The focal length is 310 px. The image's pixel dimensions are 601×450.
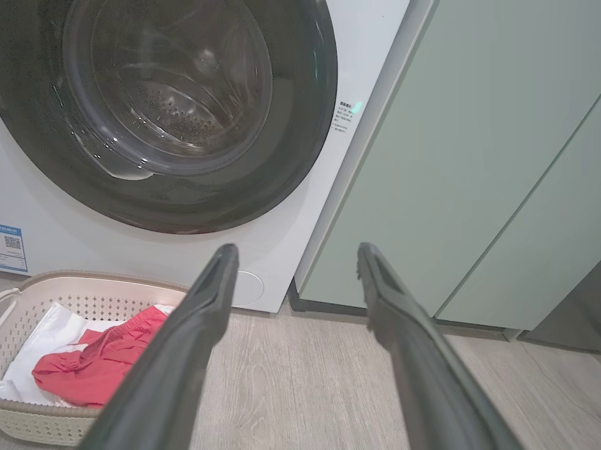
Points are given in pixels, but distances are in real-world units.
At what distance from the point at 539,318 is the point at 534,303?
0.10 m

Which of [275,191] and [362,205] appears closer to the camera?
[275,191]

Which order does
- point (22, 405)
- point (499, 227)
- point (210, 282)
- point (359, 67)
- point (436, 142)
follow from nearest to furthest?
point (210, 282)
point (22, 405)
point (359, 67)
point (436, 142)
point (499, 227)

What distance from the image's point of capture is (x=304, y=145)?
1.611ft

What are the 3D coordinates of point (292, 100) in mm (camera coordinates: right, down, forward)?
(-13, -189, 463)

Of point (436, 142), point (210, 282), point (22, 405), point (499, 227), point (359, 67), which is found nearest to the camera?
point (210, 282)

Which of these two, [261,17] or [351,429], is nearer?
[261,17]

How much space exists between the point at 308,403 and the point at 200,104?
0.60 m

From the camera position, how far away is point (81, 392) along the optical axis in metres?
0.41

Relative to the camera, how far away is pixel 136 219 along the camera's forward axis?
0.53 metres

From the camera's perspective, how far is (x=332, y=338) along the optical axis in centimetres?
79.0

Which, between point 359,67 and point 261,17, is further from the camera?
point 359,67

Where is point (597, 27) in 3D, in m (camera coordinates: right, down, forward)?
(0.516, -0.343, 0.482)

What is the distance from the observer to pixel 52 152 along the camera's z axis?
0.46 meters

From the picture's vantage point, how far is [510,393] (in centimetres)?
83.5

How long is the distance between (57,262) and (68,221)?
0.355 ft

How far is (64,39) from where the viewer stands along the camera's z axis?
1.354ft

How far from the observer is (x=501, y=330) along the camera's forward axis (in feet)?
3.43

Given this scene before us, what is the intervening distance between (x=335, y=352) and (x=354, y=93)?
1.924 ft

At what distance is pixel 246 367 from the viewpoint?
645 mm

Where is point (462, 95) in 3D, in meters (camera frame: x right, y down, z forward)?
(0.283, -0.227, 0.519)

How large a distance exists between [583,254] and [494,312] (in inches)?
11.33

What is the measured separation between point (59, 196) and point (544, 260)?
111.7 cm
